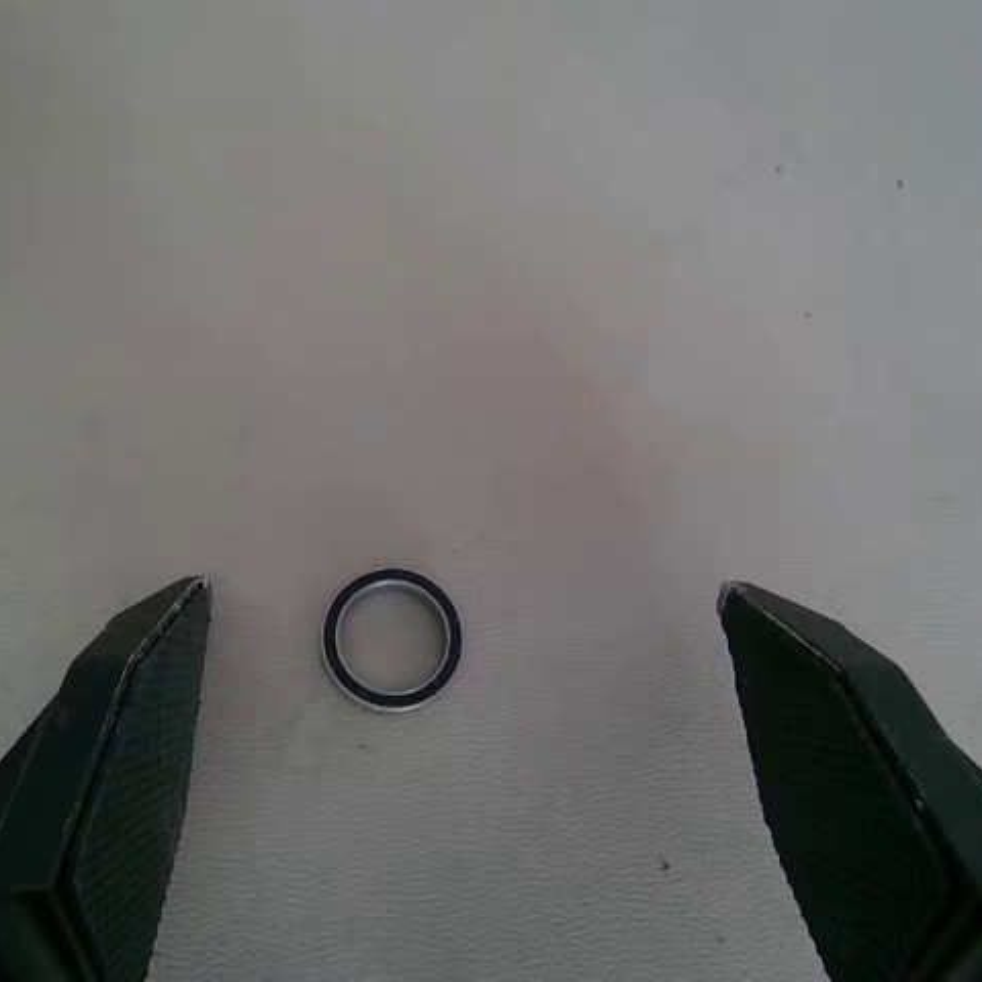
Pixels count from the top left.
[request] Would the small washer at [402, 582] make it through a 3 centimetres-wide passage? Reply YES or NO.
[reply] YES.
